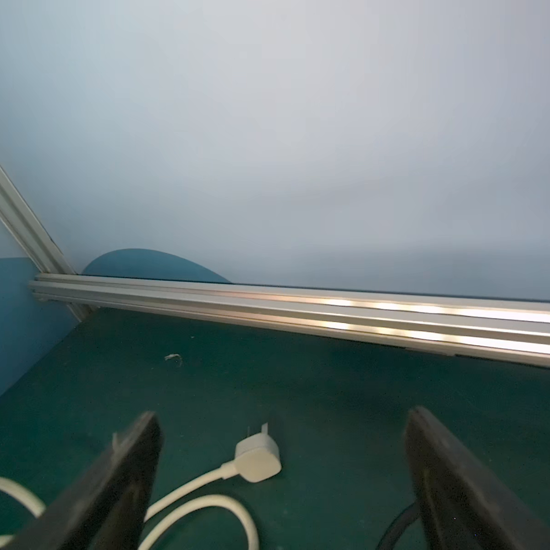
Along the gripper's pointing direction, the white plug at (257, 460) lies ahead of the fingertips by 10cm.
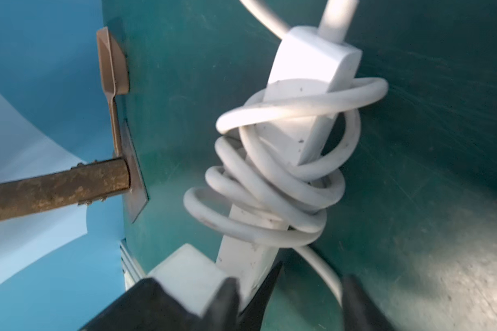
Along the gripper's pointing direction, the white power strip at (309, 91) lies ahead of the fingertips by 4cm.
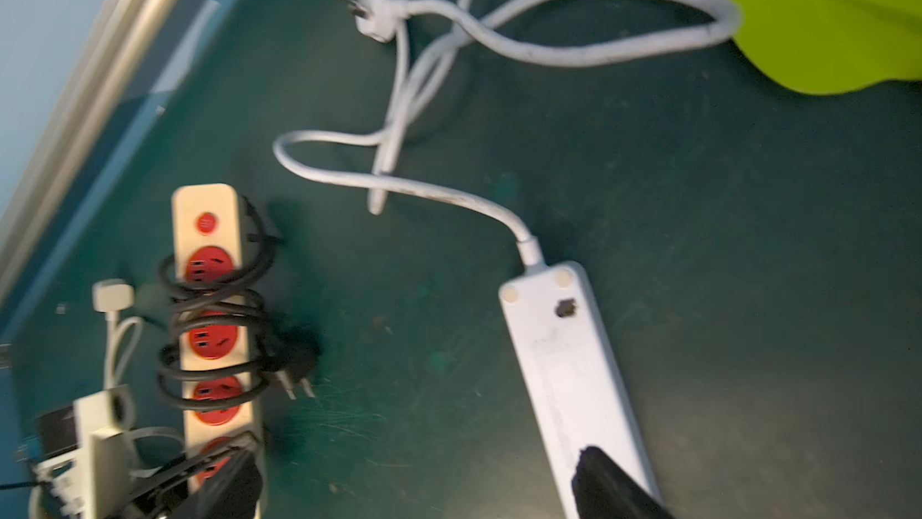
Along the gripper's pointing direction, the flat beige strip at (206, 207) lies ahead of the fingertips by 20cm.
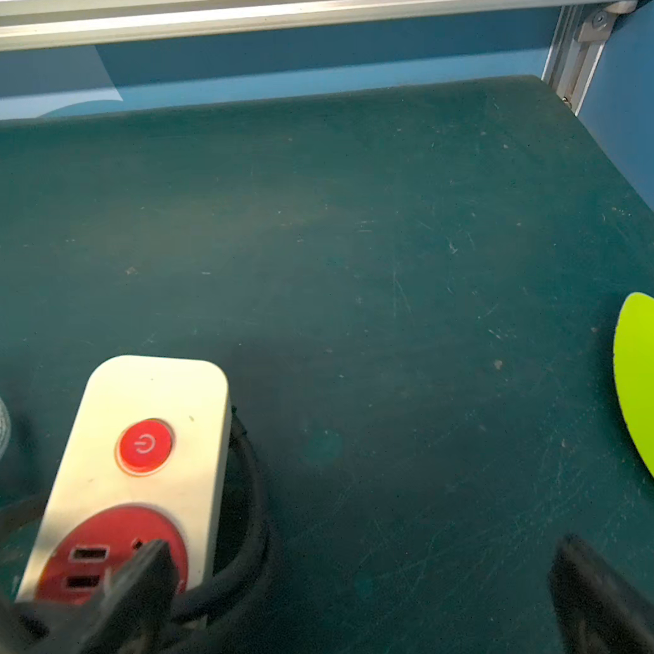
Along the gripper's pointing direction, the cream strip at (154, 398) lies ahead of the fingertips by 5cm.
